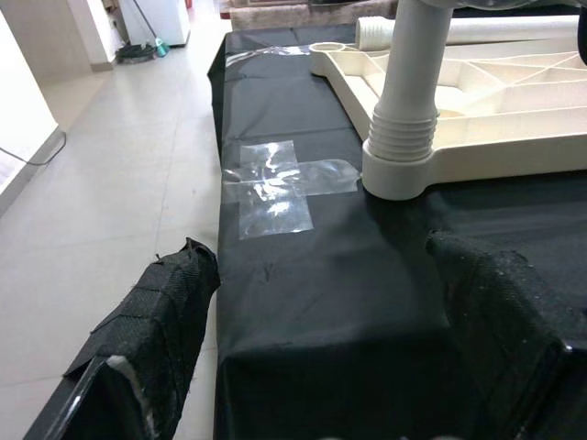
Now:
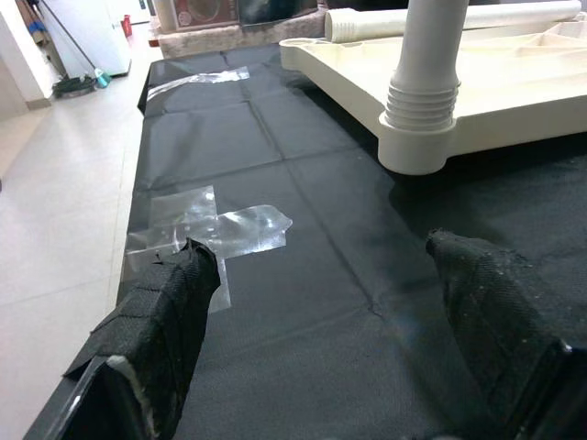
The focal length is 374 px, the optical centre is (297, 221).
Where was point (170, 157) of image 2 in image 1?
[252, 114]
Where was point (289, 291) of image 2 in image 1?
[362, 224]
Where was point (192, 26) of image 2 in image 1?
[262, 2]
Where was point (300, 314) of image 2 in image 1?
[372, 241]
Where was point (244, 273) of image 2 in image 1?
[324, 208]
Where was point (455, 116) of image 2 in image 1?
moved
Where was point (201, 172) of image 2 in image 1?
[281, 129]
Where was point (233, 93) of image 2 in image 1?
[305, 66]
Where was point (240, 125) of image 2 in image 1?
[313, 94]
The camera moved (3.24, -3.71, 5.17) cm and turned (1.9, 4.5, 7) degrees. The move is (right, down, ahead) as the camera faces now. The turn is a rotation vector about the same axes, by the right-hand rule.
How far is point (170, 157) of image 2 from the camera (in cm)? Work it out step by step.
Same point in image 1: (252, 114)
Lens distortion: small
Corrected for the turn = (252, 114) rotated by (-1.9, -4.5, -7) degrees = (210, 134)
Disparity in x = 210 - 170 = 40 px
Pixels from centre = 210 - 297 = -87 px
Depth = (focal length * move right - pixels from centre * move ahead) / disparity = (374 * 3.24 - (-87) * 5.17) / 40 = (1211.76 - (-449.79)) / 40 = 1661.55 / 40 = 41.5 cm
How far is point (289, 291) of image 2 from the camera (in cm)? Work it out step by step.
Same point in image 1: (362, 224)
Lens distortion: small
Corrected for the turn = (362, 224) rotated by (-1.9, -4.5, -7) degrees = (333, 230)
Disparity in y = 230 - 291 = -61 px
Pixels from centre = 230 - 221 = 9 px
Depth = (focal length * move down - pixels from centre * move ahead) / disparity = (374 * (-3.71) - 9 * 5.17) / (-61) = (-1387.54 - 46.53) / (-61) = -1434.07 / (-61) = 23.5 cm
